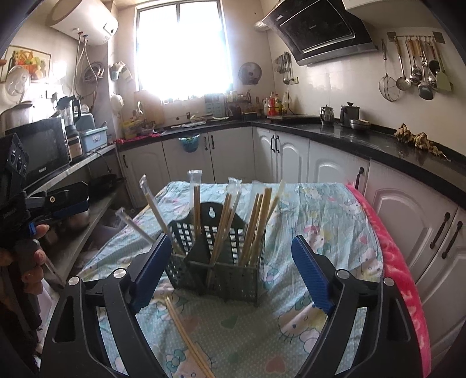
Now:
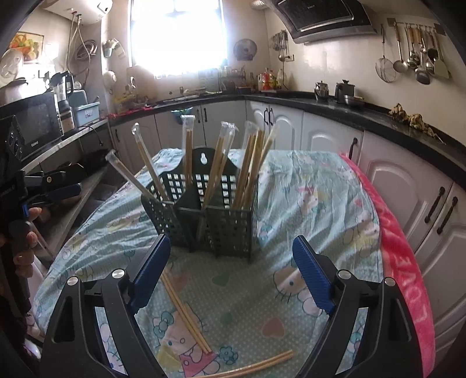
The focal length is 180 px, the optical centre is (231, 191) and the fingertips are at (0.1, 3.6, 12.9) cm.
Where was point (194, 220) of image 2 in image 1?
[203, 270]
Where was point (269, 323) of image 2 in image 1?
[272, 361]
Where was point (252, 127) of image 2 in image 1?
[259, 186]
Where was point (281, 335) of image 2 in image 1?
[283, 371]
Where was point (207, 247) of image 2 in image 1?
[216, 292]
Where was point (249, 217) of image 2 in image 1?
[255, 272]
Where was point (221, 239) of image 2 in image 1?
[230, 285]
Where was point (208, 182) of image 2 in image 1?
[217, 234]
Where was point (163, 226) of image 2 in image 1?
[174, 272]
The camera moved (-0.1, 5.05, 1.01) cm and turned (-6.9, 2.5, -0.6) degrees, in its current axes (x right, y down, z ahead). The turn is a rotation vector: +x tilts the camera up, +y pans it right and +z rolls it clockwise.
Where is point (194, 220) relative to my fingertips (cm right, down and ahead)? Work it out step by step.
In image 1: (203, 270)
Lens distortion: too large to triangulate
Depth ≈ 25.6 cm
Right of the camera ≈ -5.5 cm
Down from the camera ≈ 4.3 cm
From the fingertips = (right, down, depth) − fingertips = (-5.5, 4.3, 25.6) − (0.1, 3.6, 12.9) = (-5.6, 0.7, 12.7) cm
Would closing now pinch that exact spot? no
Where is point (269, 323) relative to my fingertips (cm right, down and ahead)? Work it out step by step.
In image 1: (272, 361)
Lens distortion: too large to triangulate
Depth ≈ 18.2 cm
Right of the camera ≈ 4.9 cm
Down from the camera ≈ 17.2 cm
From the fingertips = (right, down, depth) − fingertips = (4.9, 17.2, 18.2) − (0.1, 3.6, 12.9) = (4.8, 13.6, 5.3) cm
Would closing now pinch that exact spot? no
